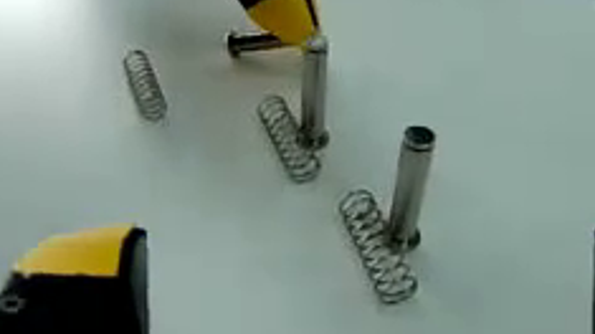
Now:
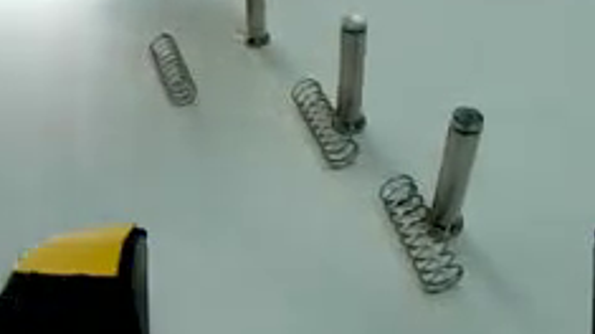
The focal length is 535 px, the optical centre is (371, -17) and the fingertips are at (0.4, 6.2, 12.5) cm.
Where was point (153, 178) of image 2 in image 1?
[129, 190]
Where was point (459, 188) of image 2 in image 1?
[414, 203]
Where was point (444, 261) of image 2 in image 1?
[399, 273]
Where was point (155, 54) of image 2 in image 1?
[128, 69]
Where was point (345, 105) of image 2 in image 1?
[309, 121]
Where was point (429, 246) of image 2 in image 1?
[385, 258]
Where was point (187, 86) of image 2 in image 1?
[158, 102]
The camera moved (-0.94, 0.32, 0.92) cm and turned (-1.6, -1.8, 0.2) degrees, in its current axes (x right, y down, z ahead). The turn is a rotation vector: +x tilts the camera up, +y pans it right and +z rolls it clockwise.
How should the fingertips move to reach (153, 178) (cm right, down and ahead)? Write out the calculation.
Match in image 1: (129, 190)
Lens distortion: too large to triangulate
Depth by eye ≈ 20.8 cm
Right of the camera ≈ -9.5 cm
Down from the camera ≈ 8.5 cm
Offset = (right, down, depth) − fingertips = (-9.5, 8.5, 20.8) − (0.4, 6.2, 12.5) = (-9.9, 2.3, 8.3) cm
Between the fingers? no
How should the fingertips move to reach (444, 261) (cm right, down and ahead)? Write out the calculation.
Match in image 1: (399, 273)
Lens distortion: too large to triangulate
Depth by eye ≈ 17.3 cm
Right of the camera ≈ 2.6 cm
Down from the camera ≈ 10.0 cm
Offset = (right, down, depth) − fingertips = (2.6, 10.0, 17.3) − (0.4, 6.2, 12.5) = (2.2, 3.8, 4.8) cm
Between the fingers? no
